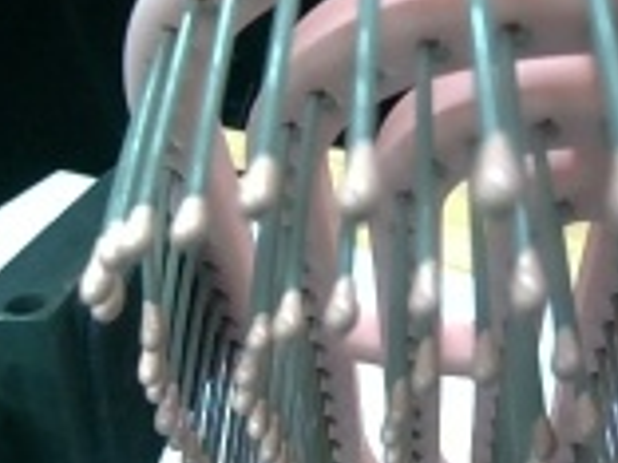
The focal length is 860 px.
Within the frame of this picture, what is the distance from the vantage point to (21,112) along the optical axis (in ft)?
4.29

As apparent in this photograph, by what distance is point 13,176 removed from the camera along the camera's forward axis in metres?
1.32

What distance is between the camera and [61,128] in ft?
4.48

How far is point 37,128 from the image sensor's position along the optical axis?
133.5cm

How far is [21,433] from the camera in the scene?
7.8cm

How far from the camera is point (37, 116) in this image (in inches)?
52.38
